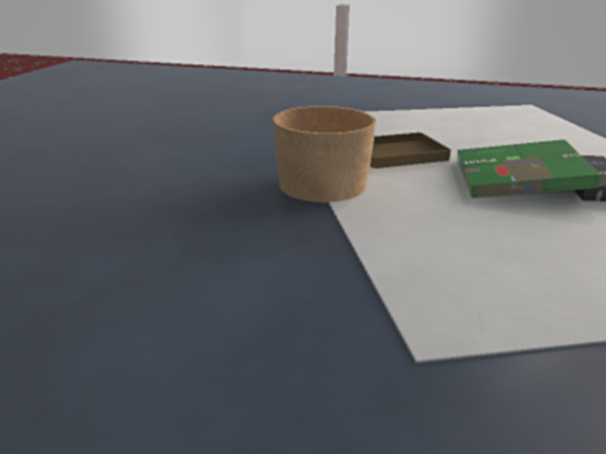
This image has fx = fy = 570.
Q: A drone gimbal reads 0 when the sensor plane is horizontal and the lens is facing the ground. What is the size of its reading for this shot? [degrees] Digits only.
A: 64
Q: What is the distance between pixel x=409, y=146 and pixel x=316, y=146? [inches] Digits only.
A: 6.4
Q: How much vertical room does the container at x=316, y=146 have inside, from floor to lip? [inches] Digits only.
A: 1.9
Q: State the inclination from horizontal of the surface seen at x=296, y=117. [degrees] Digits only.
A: 86
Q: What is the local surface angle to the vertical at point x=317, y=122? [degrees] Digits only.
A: 4
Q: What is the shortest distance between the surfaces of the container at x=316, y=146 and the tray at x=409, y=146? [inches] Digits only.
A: 0.9
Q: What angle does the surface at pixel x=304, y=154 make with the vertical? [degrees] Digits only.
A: 5
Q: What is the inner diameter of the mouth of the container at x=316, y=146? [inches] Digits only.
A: 2.8
